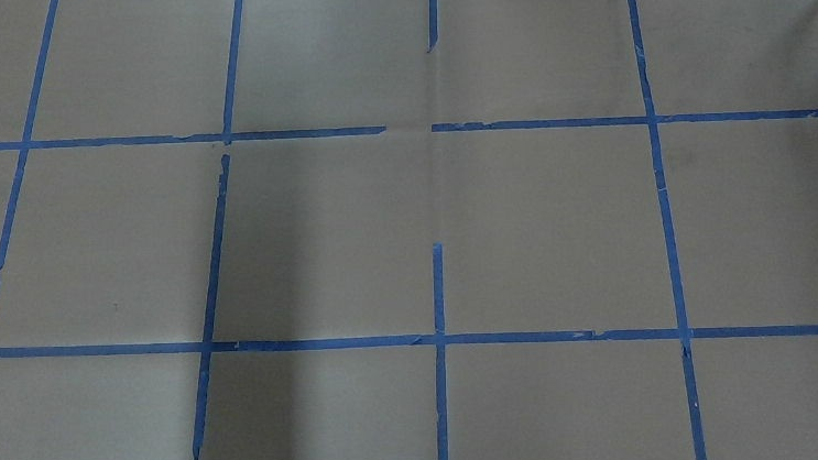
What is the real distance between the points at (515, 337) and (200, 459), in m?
0.331
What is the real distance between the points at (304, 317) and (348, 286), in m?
0.055
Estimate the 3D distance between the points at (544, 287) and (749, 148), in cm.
28.3
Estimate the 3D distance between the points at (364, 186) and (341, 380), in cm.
21.0
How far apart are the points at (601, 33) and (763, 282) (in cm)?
33.3
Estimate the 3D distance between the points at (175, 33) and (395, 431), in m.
0.542
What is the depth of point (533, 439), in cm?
74.1
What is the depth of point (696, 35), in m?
0.911
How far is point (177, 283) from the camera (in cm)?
82.6
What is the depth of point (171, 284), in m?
0.825
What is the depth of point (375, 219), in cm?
84.1
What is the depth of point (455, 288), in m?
0.803
